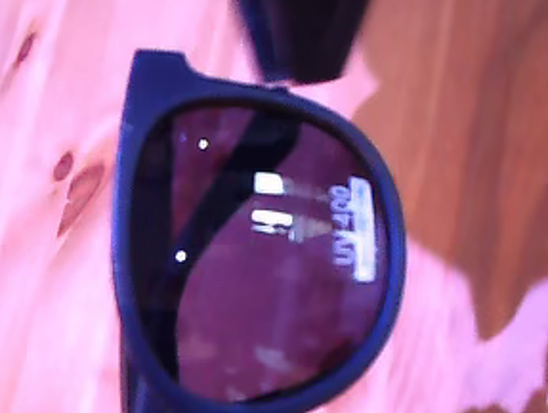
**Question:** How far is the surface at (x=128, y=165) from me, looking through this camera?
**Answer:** 5.4 inches

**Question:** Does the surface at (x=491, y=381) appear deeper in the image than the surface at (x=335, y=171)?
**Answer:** yes

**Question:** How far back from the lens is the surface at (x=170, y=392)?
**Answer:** 5.1 inches

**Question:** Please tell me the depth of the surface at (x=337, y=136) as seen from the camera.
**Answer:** 6.0 inches

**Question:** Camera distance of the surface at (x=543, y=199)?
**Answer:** 9.9 inches

